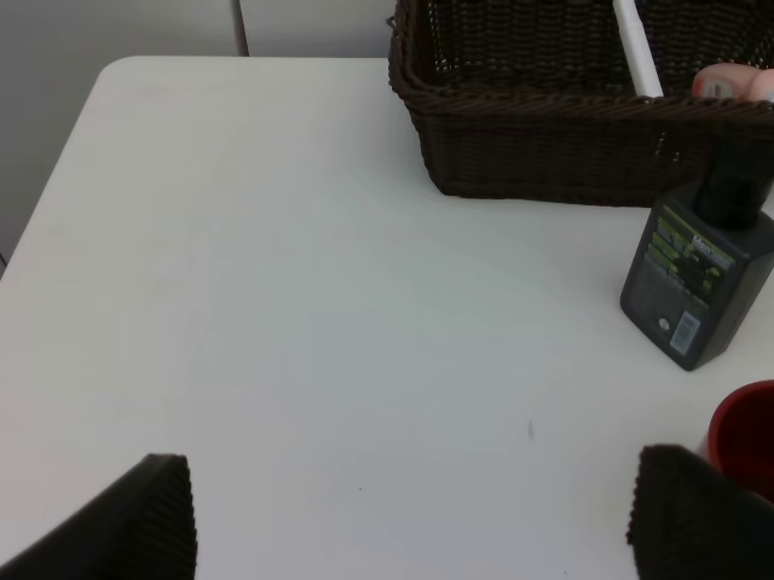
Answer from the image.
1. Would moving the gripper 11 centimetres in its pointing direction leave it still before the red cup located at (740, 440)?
yes
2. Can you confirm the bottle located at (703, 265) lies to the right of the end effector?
yes
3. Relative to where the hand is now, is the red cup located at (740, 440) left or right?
right
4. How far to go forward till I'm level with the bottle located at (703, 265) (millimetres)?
255
